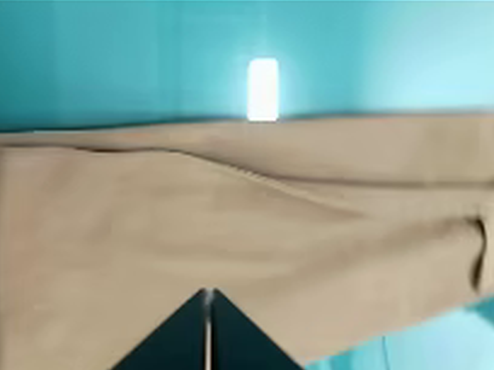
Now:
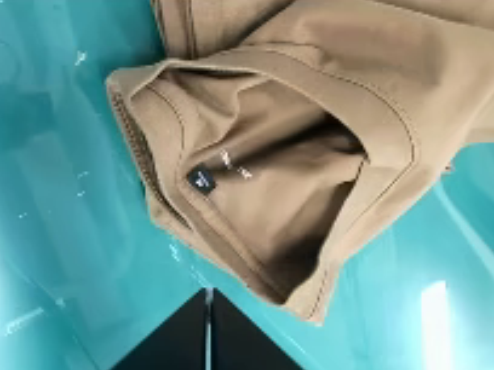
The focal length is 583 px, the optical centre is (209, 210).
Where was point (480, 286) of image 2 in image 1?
out of view
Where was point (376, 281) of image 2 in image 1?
out of view
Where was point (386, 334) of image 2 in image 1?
out of view
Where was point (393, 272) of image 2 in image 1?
out of view
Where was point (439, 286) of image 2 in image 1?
out of view
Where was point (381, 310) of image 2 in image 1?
out of view
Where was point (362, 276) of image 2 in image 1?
out of view
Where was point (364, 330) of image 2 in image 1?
out of view
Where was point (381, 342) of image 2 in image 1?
out of view
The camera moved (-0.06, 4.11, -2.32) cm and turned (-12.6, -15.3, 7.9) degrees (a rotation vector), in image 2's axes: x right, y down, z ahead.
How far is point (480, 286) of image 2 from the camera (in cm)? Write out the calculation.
In image 1: out of view, so can't triangulate
Depth by eye ≈ 49.1 cm
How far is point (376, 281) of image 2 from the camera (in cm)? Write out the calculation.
In image 1: out of view, so can't triangulate
Depth by eye ≈ 44.0 cm
